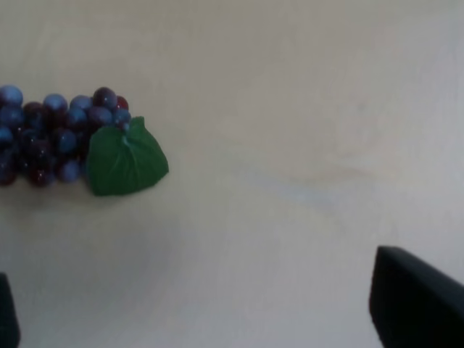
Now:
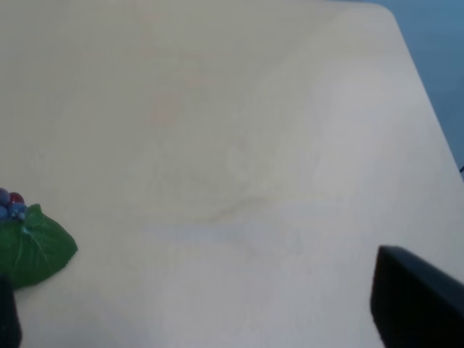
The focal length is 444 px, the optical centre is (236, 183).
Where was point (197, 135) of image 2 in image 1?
[316, 83]
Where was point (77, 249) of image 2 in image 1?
[168, 171]
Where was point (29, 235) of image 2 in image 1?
[128, 147]
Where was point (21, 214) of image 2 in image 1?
[125, 124]
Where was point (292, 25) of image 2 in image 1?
out of view
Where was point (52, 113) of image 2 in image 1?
[173, 18]
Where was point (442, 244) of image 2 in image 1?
out of view
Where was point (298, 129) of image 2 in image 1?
[430, 105]
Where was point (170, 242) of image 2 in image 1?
[259, 192]
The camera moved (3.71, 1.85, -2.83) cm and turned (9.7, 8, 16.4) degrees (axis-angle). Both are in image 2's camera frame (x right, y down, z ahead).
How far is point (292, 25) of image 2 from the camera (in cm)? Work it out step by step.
Same point in image 1: out of view, so can't triangulate
Depth: about 57.9 cm
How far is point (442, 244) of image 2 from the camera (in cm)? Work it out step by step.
Same point in image 1: out of view, so can't triangulate
Depth: about 41.5 cm
